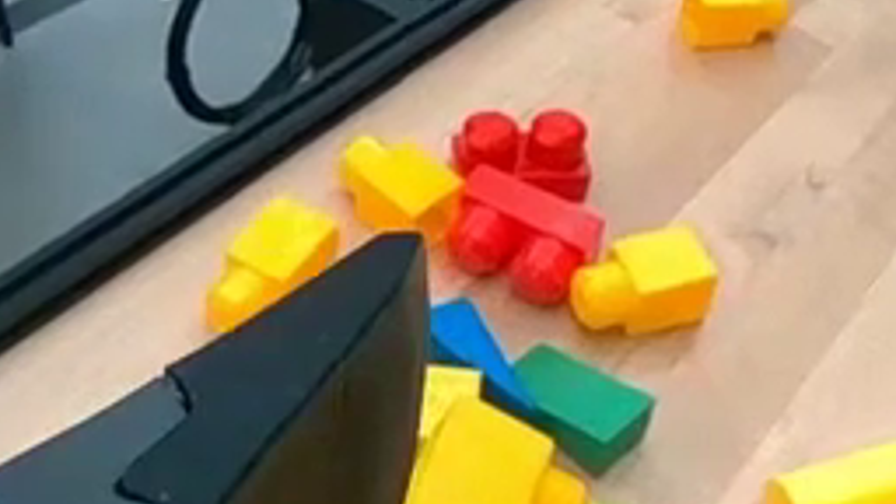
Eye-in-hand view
Let's figure out how wide the red block at pixel <519, 232> is. (in cm) Roughly is fine.
4 cm.
What's the as-the-crow-flies distance from the red block at pixel <519, 232> to the green block at pixel <596, 411>, in cm? Roughly is fine.
9 cm.
Give the true size of the red block at pixel <519, 232> along its longest axis. (in cm) Roughly is fine.
6 cm.
